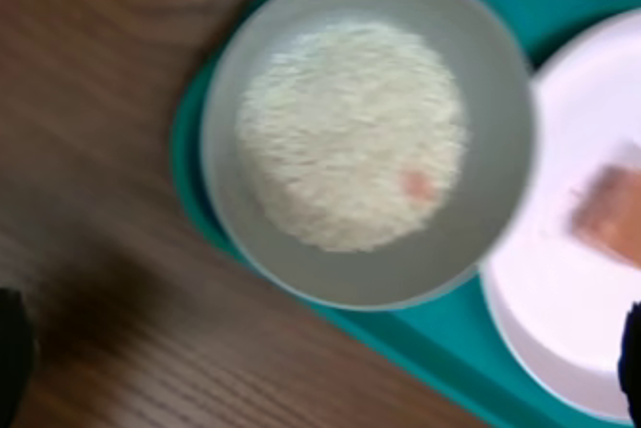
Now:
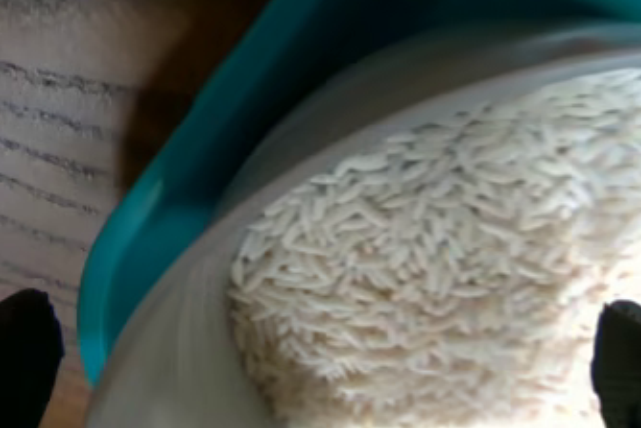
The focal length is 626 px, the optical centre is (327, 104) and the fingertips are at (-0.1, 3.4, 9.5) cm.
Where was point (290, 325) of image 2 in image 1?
[264, 147]
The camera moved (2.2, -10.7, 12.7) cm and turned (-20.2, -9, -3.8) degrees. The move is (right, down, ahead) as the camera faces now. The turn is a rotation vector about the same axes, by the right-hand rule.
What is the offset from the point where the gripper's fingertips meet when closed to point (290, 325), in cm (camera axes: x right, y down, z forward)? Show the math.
Match in image 1: (264, 147)
Lens distortion: small
Corrected for the turn = (264, 147) rotated by (20.2, 9, 3.8) degrees = (368, -80)
Shift in y = -80 − 325 = -405 px
Pixels from centre = -80 − 104 = -184 px
Depth = (focal length × move down − pixels from centre × move ahead) / shift = (626 × (-10.7) − (-184) × 12.7) / (-405) = (-6698.2 − (-2336.8)) / (-405) = -4361.4 / (-405) = 10.8 cm
Right of the camera = (x − centre x) × depth / focal length = (290 − 327) × 10.8 / 626 = -0.6 cm
Down from the camera = (y − centre y) × depth / focal length = (325 − 104) × 10.8 / 626 = 3.8 cm
Offset = (right, down, depth) − fingertips = (-0.6, 3.8, 10.8) − (-0.1, 3.4, 9.5) = (-0.5, 0.4, 1.3) cm
Between the fingers? maybe
